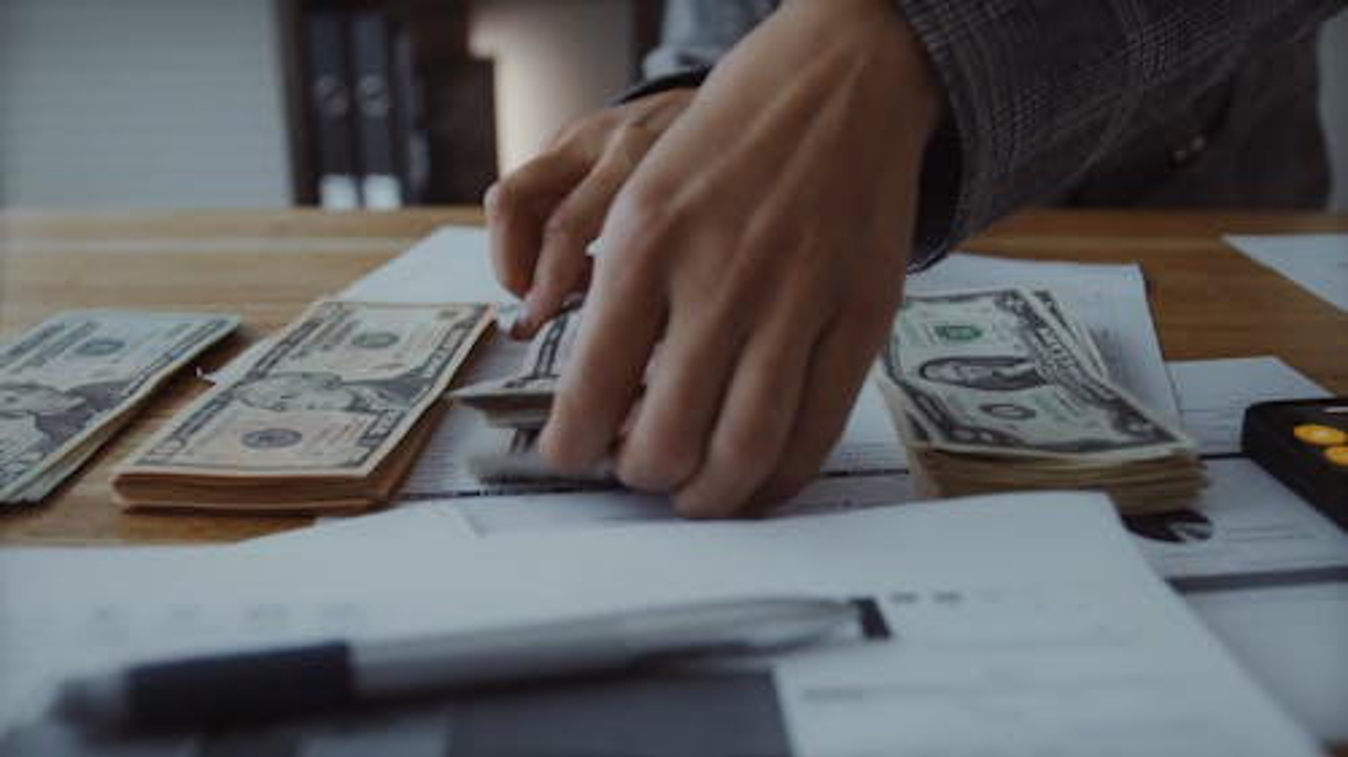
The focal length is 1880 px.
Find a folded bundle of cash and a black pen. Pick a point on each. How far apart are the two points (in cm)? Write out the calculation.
Folded bundle of cash: at (311, 413), depth ≈ 49.2 cm
Black pen: at (440, 664), depth ≈ 37.0 cm
Offset in the image plane ≈ 6.8 cm
Depth offset = 49.2 - 37.0 = 12.2 cm
Distance = √(offset in the image plane² + depth offset²) = √(6.8² + 12.2²) = 14.0 cm
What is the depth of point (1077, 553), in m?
0.41
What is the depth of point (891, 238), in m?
0.43
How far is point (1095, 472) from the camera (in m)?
0.45
